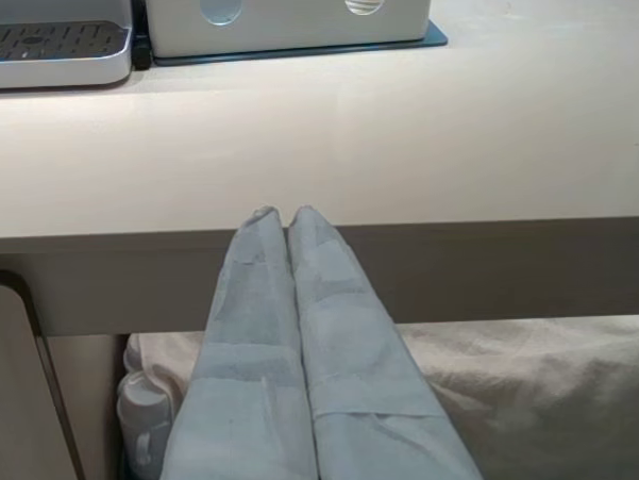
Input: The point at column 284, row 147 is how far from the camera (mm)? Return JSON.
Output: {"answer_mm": 562}
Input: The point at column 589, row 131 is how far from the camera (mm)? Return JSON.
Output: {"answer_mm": 603}
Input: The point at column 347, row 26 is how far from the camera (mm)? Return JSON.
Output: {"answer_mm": 707}
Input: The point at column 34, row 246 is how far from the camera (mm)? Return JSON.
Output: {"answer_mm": 457}
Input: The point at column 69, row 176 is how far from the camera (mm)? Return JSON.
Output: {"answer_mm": 514}
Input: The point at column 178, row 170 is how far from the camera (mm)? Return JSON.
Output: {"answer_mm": 529}
